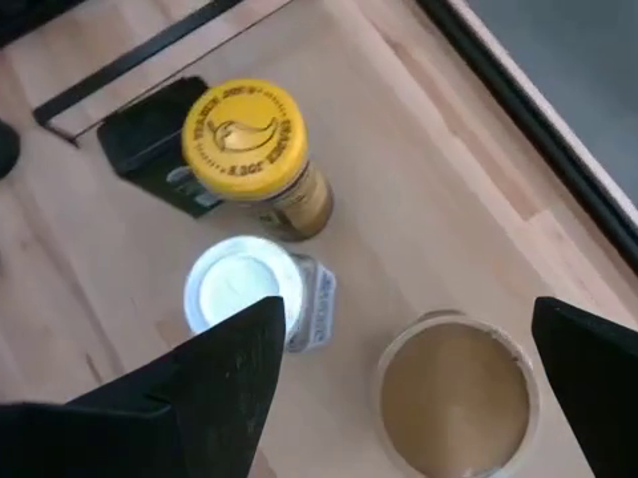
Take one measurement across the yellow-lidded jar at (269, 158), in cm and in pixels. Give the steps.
Actual span: about 4.3 cm
Endpoints: (204, 183), (307, 144)
Span in the image = sqrt((307 - 204)^2 + (183 - 144)^2) = 110 px
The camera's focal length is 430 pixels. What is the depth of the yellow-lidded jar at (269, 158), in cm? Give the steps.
Depth = focal length * actual span / span in the image = 430 * 4.3 / 110 = 16.8 cm
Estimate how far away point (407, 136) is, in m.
0.279
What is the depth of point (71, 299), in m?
0.415
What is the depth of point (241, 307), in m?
0.157
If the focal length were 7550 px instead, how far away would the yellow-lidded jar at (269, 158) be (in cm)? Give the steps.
Depth = focal length * actual span / span in the image = 7550 * 4.3 / 110 = 295.1 cm
